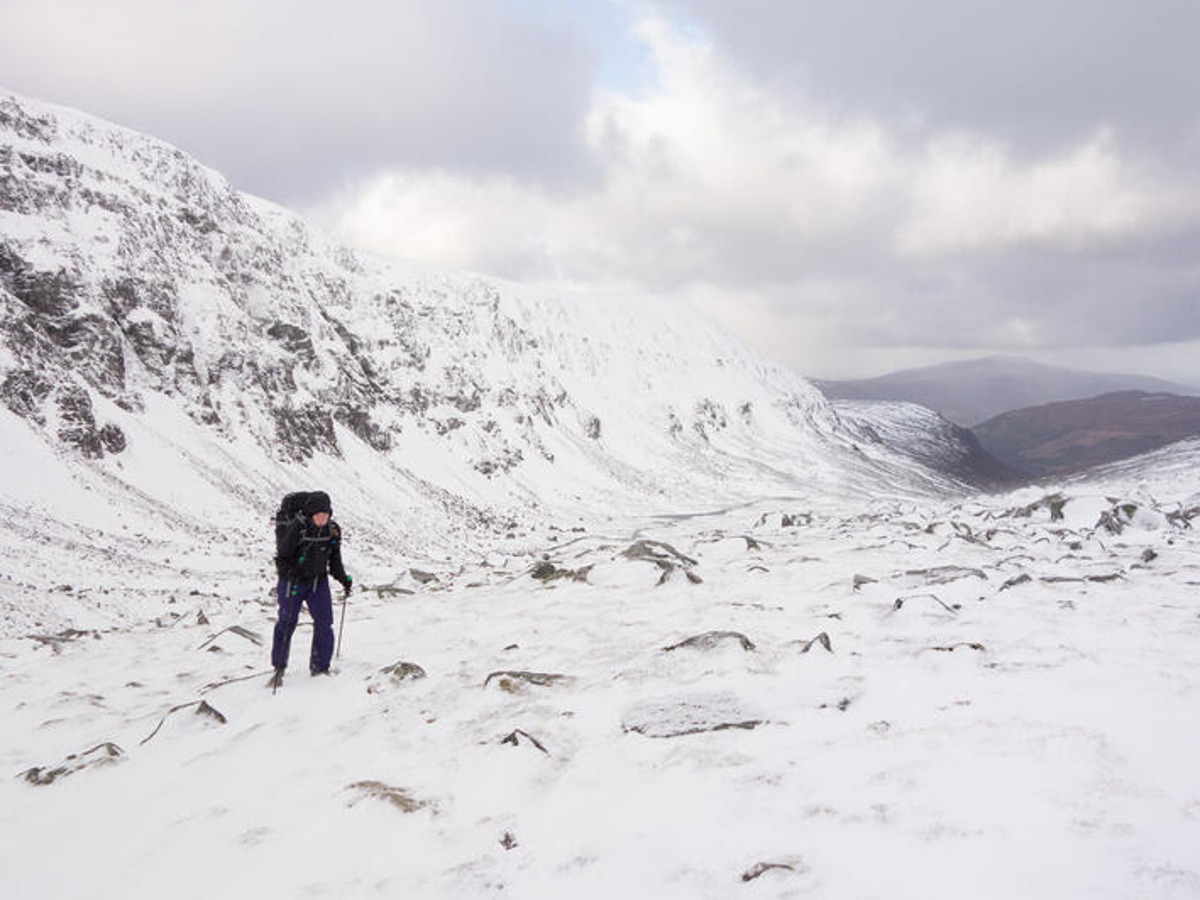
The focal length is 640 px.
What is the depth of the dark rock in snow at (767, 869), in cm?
344.1
